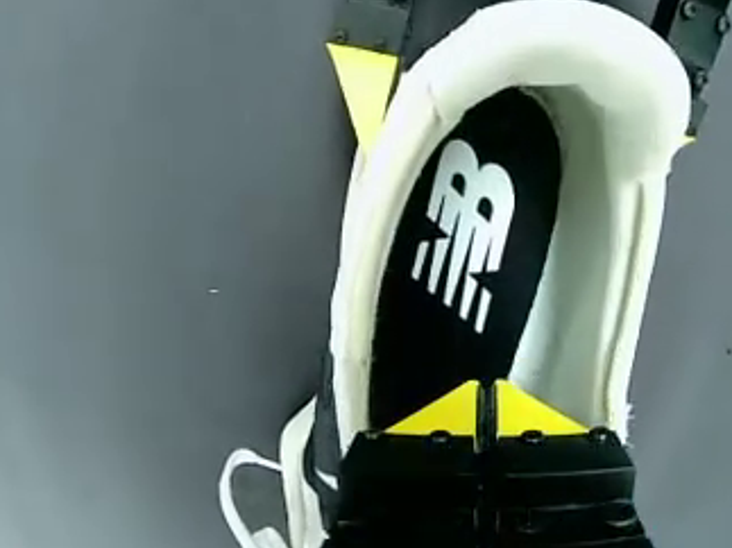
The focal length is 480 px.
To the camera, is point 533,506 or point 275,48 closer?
point 533,506

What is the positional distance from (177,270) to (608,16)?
0.618 ft

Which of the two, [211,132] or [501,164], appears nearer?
[501,164]

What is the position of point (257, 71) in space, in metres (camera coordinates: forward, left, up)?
(0.176, 0.047, 0.078)

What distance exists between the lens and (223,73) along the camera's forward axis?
0.585ft

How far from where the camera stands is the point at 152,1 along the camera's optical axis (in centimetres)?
17.5

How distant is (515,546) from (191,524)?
9.22 inches

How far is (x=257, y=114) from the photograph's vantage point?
0.180 m

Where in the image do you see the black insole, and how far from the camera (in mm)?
(454, 252), 146 mm

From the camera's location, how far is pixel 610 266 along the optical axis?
101mm

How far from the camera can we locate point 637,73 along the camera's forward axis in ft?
0.200

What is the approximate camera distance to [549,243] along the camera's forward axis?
14.3cm

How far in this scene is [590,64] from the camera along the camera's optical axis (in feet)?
0.208

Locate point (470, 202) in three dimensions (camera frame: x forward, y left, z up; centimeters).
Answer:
(14.1, -3.2, 2.2)

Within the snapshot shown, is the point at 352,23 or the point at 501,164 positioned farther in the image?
the point at 501,164

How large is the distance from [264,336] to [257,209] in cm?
5.3

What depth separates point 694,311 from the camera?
6.98 inches

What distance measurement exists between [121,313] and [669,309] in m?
0.251
